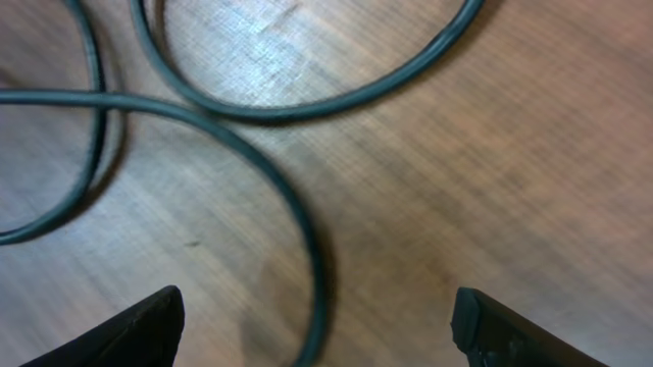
Give me the depth of the spot at (180, 189). Give it in millimetres. A rough figure will do.
127 millimetres
whether the spot at (171, 310) is farther from the viewer than the spot at (318, 276)
(yes/no)
No
Distance of the spot at (504, 262) from the lens, in millimetres? A rough figure will do.
103 millimetres
Depth to the spot at (57, 329), please. Give it in millimetres. A rough figure will do.
135 millimetres
Can you tell how far the spot at (571, 275) is from the camera, in millimetres? A rough figure will do.
99 millimetres
What's the depth to the spot at (72, 30), in millimetres? A rough figure will do.
140 millimetres
